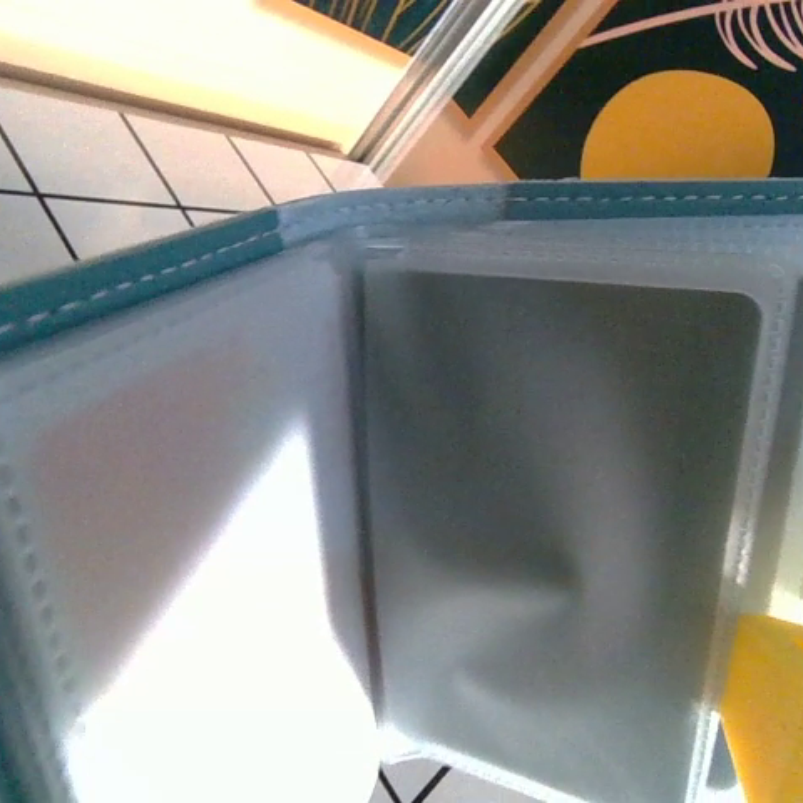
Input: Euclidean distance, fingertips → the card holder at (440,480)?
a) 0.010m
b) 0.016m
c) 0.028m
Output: c
